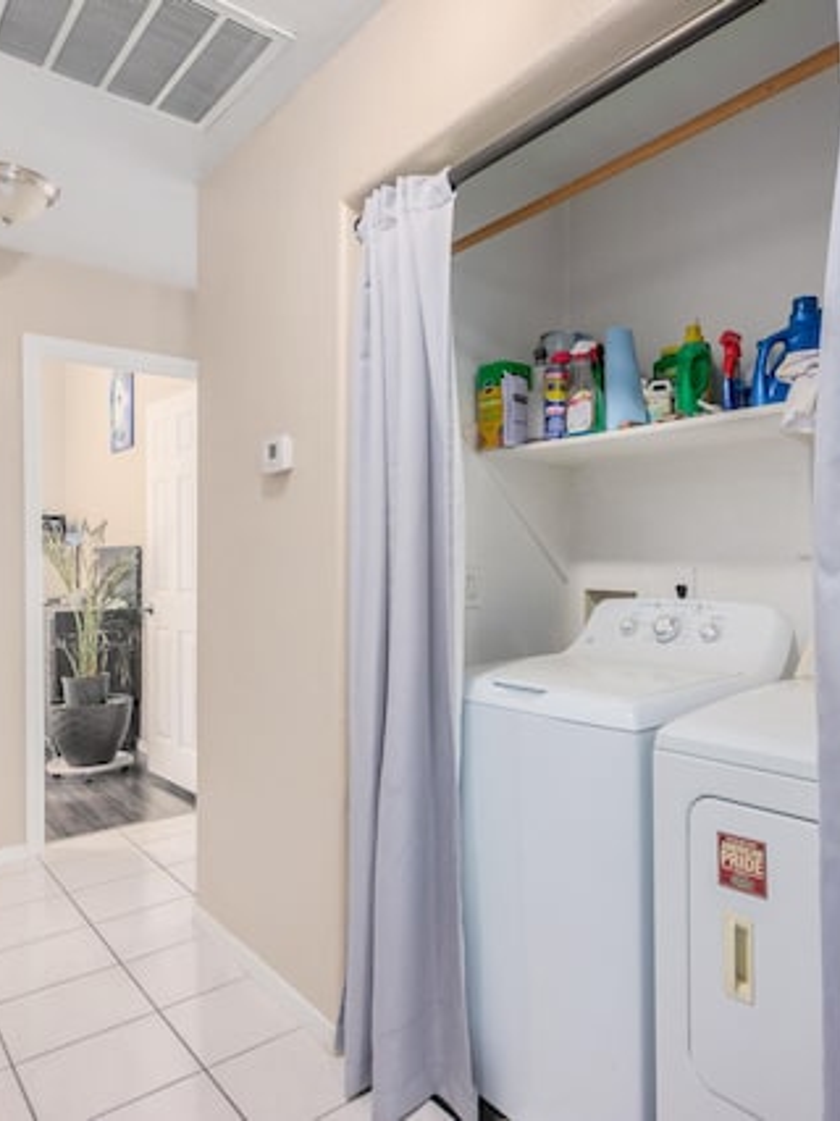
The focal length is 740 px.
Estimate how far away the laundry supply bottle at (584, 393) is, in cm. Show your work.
Endpoints: (585, 337), (584, 434)
True size ≈ 25.7 cm
Size in the image = √((585 - 584)² + (434 - 337)²) = 97 px
Distance from the camera = focal length · true size / size in the image = 740 · 25.7 / 97 = 196.1 cm
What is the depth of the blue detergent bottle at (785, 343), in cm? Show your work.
Endpoints: (818, 298), (749, 402)
True size ≈ 27.2 cm
Size in the image = √((818 - 749)² + (402 - 298)²) = 125 px
Distance from the camera = focal length · true size / size in the image = 740 · 27.2 / 125 = 161.0 cm
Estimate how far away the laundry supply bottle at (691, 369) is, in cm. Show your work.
Endpoints: (696, 322), (690, 416)
True size ≈ 22.8 cm
Size in the image = √((696 - 690)² + (416 - 322)²) = 94 px
Distance from the camera = focal length · true size / size in the image = 740 · 22.8 / 94 = 179.5 cm
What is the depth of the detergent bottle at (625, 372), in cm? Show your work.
Endpoints: (615, 326), (626, 427)
True size ≈ 26.6 cm
Size in the image = √((626 - 615)² + (427 - 326)²) = 102 px
Distance from the camera = focal length · true size / size in the image = 740 · 26.6 / 102 = 193.0 cm
